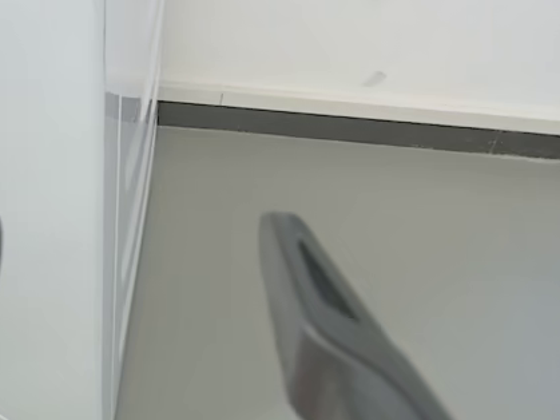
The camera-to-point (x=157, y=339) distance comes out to 27.9 inches.
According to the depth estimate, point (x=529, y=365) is 30.3 inches from the camera.
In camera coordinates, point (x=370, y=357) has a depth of 3.5 inches.
